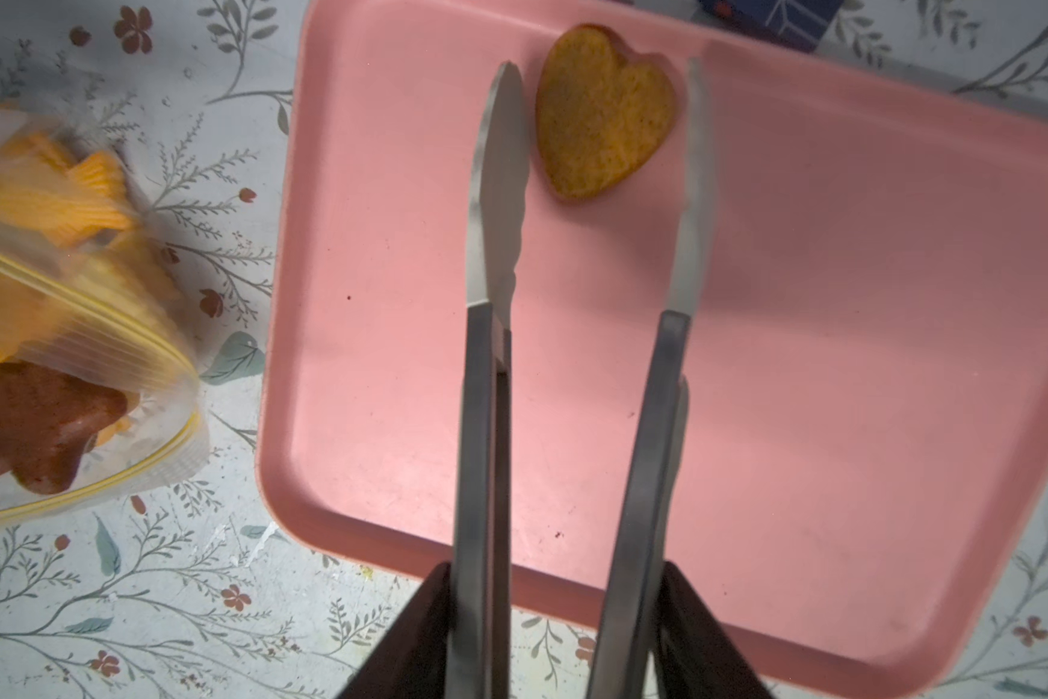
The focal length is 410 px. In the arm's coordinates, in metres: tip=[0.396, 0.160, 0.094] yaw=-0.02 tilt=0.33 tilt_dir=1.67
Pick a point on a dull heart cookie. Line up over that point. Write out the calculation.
Dull heart cookie: pixel (607, 106)
Where the gripper would land: (571, 454)
Offset right in the image ≈ 0.013 m
Offset up in the image ≈ 0.124 m
Image right, in the arm's axes = (cos(yaw), sin(yaw)) = (cos(-0.02), sin(-0.02)) = (1.000, -0.020)
Image up, in the arm's axes = (-sin(yaw), cos(yaw)) = (0.020, 1.000)
Move = offset right × image right + offset up × image up = 0.013 × (1.000, -0.020) + 0.124 × (0.020, 1.000) = (0.015, 0.124) m
Target = tip + move = (0.396, 0.160) + (0.015, 0.124) = (0.411, 0.284) m
Distance to move = √(0.015² + 0.124²) = 0.125 m
Lined up to begin with (within 0.02 m)? 0.125 ≥ 0.02, so no
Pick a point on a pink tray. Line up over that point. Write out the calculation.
Pink tray: pixel (933, 262)
Where the gripper would land: (571, 454)
Offset right in the image ≈ 0.138 m
Offset up in the image ≈ 0.076 m
Image right, in the arm's axes = (cos(yaw), sin(yaw)) = (cos(-0.02), sin(-0.02)) = (1.000, -0.020)
Image up, in the arm's axes = (-sin(yaw), cos(yaw)) = (0.020, 1.000)
Move = offset right × image right + offset up × image up = 0.138 × (1.000, -0.020) + 0.076 × (0.020, 1.000) = (0.140, 0.073) m
Target = tip + move = (0.396, 0.160) + (0.140, 0.073) = (0.536, 0.233) m
Distance to move = √(0.140² + 0.073²) = 0.158 m
Lined up to begin with (within 0.02 m)? 0.158 ≥ 0.02, so no
